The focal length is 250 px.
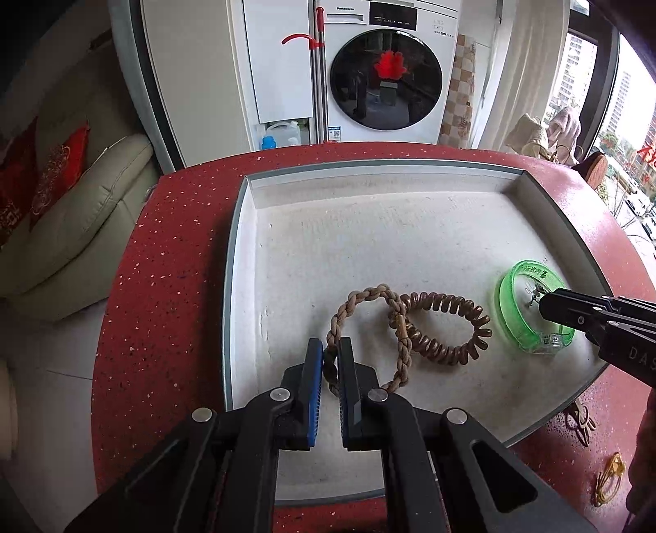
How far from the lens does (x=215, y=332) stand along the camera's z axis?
0.494 feet

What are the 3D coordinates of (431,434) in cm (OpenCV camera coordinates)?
(3.0, 4.6, 6.1)

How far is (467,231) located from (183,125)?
33.64 inches

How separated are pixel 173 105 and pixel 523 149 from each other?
114.2cm

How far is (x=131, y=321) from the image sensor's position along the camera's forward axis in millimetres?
153

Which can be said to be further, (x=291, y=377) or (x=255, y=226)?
(x=255, y=226)

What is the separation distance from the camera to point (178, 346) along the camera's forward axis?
14.4 cm

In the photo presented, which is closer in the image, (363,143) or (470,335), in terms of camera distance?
(470,335)

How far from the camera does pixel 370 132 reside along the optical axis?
1.005 metres

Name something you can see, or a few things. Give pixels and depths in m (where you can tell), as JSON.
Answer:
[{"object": "braided band", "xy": [369, 324]}, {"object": "red table", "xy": [164, 254], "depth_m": 0.190}, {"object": "pale clip", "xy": [578, 422]}, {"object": "green bangle", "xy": [533, 308]}, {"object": "tray", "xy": [240, 287], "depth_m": 0.141}, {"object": "coil tie", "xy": [447, 324]}]

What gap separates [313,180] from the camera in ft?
0.635

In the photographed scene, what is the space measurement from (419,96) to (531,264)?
1.087m

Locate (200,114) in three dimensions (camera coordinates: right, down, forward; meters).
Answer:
(-0.408, -0.519, 0.588)

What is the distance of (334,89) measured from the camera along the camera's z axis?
0.812m

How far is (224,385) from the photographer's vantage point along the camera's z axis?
0.096 meters

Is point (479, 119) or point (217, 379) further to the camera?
point (479, 119)

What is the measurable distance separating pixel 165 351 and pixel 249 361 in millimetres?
72

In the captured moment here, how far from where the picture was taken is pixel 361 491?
0.313ft
